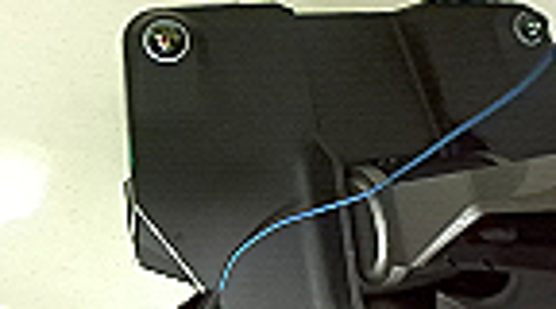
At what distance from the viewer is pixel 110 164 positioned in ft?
2.153

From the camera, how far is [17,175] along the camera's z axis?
62.1 cm

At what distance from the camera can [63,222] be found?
2.053 feet

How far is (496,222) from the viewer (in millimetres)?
279

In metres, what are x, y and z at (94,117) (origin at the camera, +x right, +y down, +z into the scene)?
(-0.352, -0.070, 0.661)

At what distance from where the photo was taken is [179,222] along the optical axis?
38.0cm

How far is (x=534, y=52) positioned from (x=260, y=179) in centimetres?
47.0

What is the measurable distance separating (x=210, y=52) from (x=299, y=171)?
184 millimetres

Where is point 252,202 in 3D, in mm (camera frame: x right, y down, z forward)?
(-28, 54, 393)

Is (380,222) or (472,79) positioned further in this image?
(472,79)

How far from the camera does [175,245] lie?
1.227 feet

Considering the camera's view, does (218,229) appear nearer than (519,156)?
Yes

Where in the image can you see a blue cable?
(376,187)

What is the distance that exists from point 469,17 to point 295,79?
0.299 metres

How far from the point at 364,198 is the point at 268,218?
0.352 feet

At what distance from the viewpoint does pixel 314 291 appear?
0.380m

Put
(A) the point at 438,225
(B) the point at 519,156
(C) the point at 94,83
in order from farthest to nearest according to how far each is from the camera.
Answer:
(C) the point at 94,83 → (B) the point at 519,156 → (A) the point at 438,225

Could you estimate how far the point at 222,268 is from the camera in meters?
0.374

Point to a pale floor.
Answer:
[28, 113]
